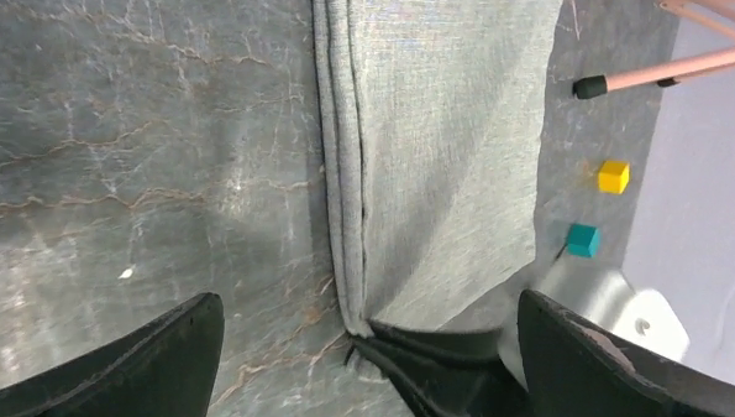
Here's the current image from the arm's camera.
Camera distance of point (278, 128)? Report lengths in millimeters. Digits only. 243
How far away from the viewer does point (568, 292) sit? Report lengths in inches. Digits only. 6
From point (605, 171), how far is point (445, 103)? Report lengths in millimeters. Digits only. 337
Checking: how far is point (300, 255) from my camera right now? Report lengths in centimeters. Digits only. 27
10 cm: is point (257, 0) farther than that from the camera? Yes.
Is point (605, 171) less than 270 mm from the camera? No.
